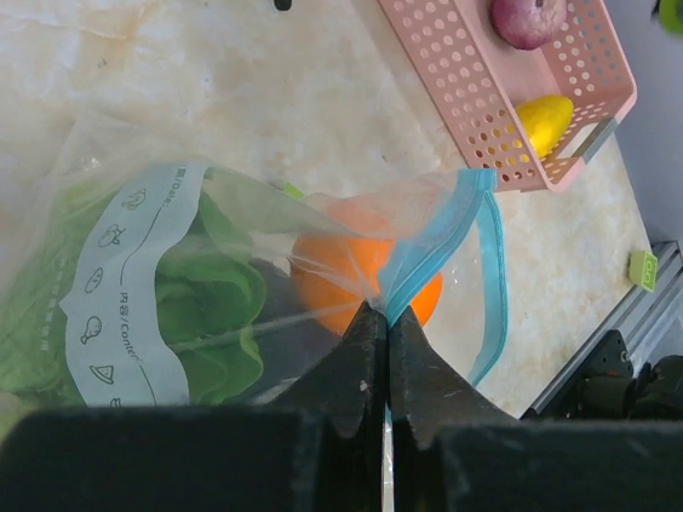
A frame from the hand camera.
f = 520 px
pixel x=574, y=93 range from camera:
58.2 centimeters
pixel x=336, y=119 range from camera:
43.1 centimeters
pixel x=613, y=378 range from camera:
55.3 centimeters
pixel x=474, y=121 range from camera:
46.8 centimeters
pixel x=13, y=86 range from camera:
31.4 centimeters
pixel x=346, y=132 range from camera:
43.6 centimeters
